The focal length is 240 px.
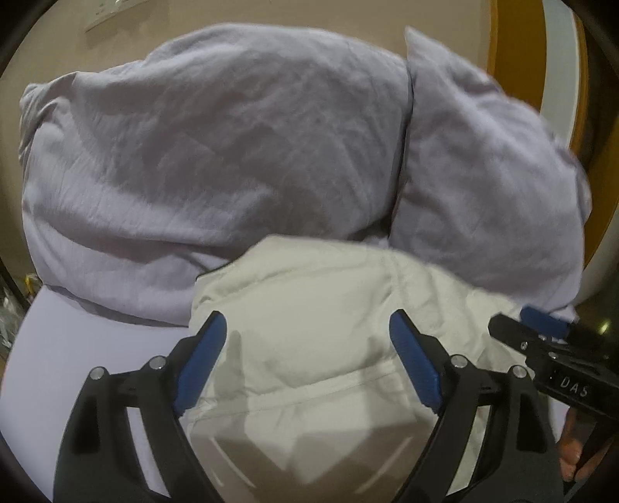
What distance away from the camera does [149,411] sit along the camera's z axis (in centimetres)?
4.5

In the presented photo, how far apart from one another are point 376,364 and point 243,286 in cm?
10.0

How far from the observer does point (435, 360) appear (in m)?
0.071

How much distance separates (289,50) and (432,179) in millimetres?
196

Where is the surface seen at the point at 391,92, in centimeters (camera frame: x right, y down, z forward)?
(8.4, -16.3, 19.2)

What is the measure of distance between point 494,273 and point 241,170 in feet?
1.051

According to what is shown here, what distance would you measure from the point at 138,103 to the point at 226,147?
0.334ft

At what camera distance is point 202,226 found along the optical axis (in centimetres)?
21.2

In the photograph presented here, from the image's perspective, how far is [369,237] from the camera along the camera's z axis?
0.294 m

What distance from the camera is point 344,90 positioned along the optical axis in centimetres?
17.4

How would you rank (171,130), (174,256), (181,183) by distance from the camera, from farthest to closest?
(174,256) > (181,183) > (171,130)

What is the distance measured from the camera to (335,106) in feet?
0.586

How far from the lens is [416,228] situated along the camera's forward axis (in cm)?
26.6

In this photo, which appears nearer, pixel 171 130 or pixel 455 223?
pixel 171 130

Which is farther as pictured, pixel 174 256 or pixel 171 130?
pixel 174 256

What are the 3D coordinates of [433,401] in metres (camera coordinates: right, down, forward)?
(0.042, 0.049, 0.060)

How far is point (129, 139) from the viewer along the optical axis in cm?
15.6
